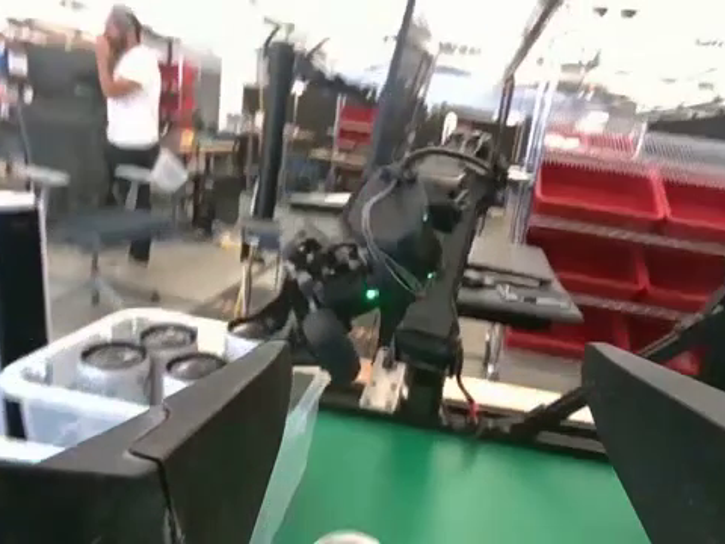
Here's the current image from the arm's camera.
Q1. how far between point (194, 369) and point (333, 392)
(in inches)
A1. About 11.8 inches, straight-line.

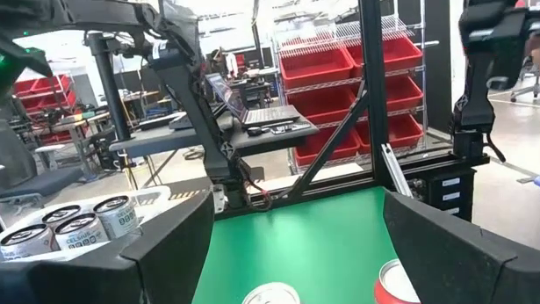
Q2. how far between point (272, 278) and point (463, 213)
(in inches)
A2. About 22.0 inches, straight-line.

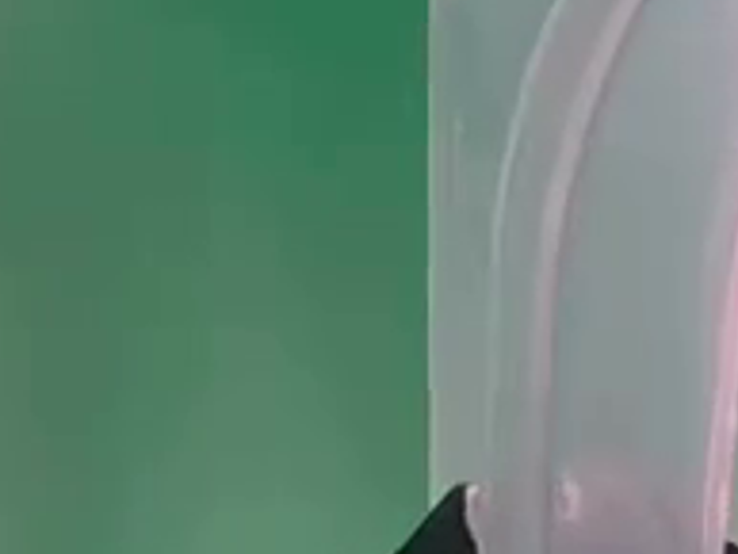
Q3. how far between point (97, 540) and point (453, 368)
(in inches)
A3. About 2.8 inches, straight-line.

